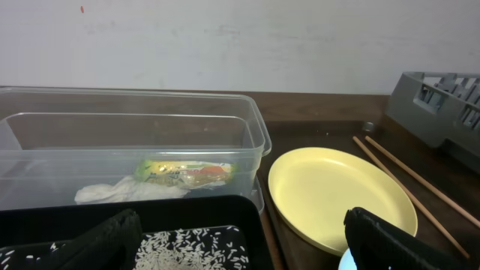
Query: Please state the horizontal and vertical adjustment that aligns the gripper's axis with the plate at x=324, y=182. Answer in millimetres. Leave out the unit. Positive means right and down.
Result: 119, 143
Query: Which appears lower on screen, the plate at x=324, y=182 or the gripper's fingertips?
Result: the gripper's fingertips
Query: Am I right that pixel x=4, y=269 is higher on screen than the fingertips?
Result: no
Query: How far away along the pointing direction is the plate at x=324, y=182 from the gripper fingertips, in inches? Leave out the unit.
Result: 8.4
